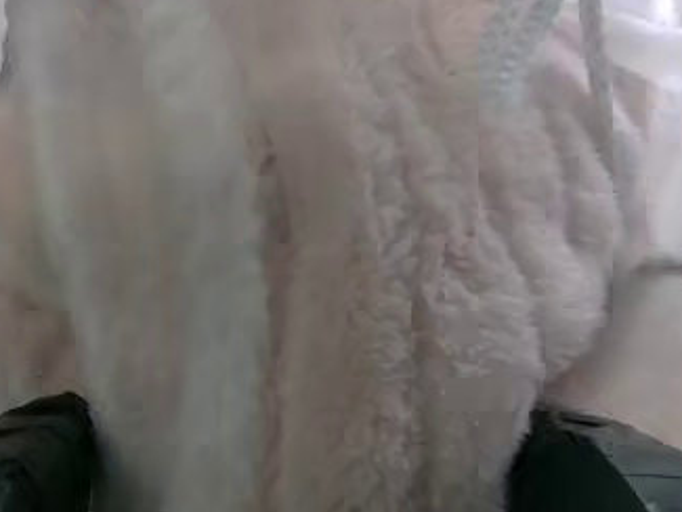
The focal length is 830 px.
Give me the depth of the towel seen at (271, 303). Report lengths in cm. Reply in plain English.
The z-distance from the camera to the towel seen at (271, 303) is 7.6cm.
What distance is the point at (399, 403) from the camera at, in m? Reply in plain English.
From the lens, the point at (399, 403) is about 0.075m away.
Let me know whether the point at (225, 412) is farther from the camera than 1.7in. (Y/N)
Y.
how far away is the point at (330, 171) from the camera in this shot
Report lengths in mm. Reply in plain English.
The estimated depth of the point at (330, 171) from the camera is 79mm.
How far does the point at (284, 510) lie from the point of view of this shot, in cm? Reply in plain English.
Looking through the camera, the point at (284, 510) is about 7.5cm away.
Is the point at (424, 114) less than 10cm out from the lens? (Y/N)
Y.
